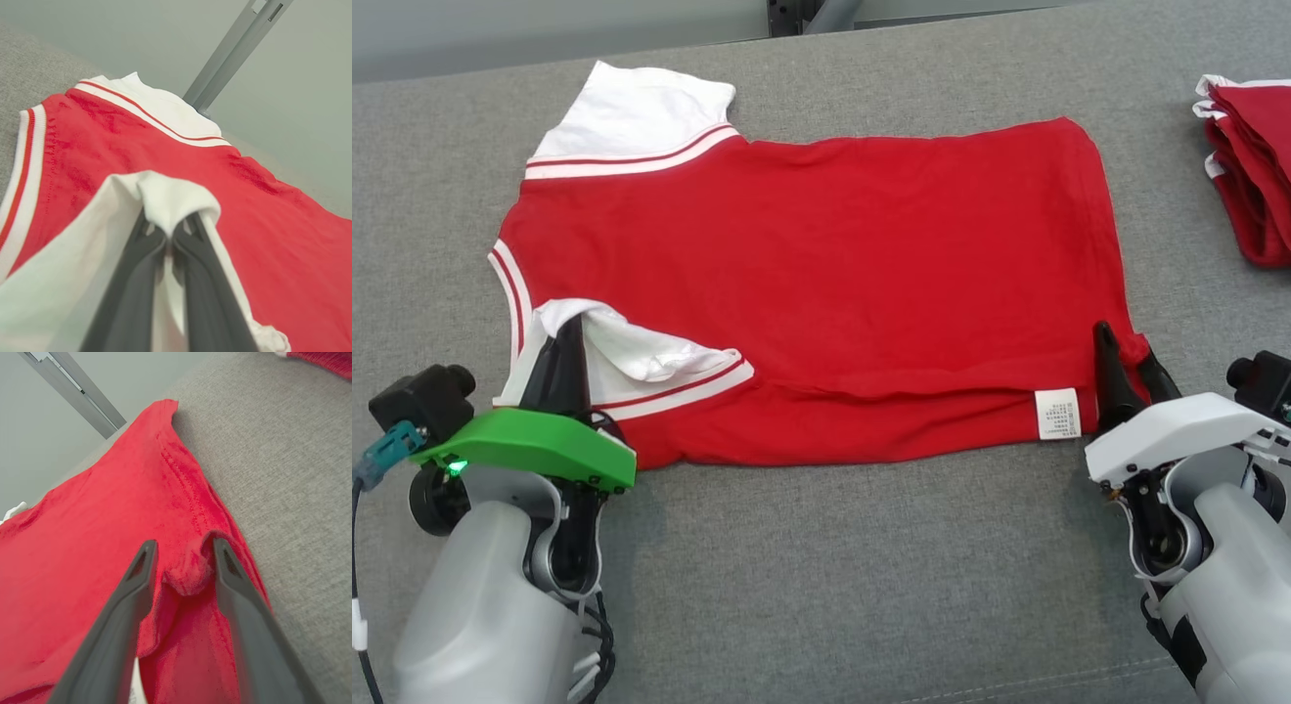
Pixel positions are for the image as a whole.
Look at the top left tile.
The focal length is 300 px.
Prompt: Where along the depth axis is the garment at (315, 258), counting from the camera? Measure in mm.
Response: 244mm

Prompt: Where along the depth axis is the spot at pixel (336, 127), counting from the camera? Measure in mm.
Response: 678mm

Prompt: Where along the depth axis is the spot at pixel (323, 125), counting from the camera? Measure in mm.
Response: 675mm

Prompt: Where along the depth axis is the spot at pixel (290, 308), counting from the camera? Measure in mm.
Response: 191mm

